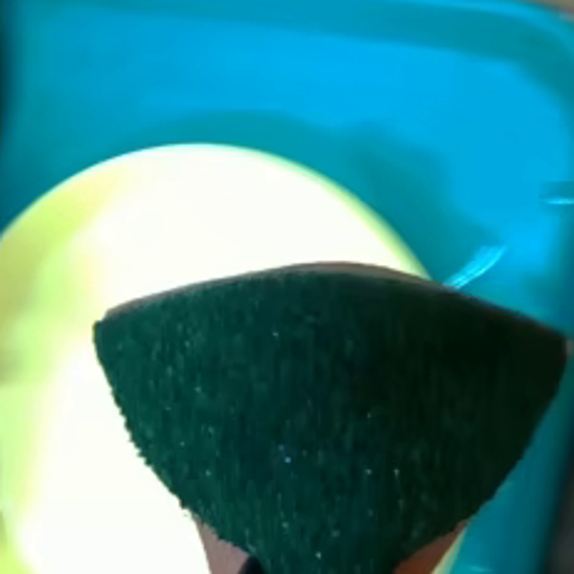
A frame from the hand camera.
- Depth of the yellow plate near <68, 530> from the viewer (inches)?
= 11.3
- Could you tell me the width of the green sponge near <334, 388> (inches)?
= 1.4
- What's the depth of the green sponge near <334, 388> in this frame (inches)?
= 3.2
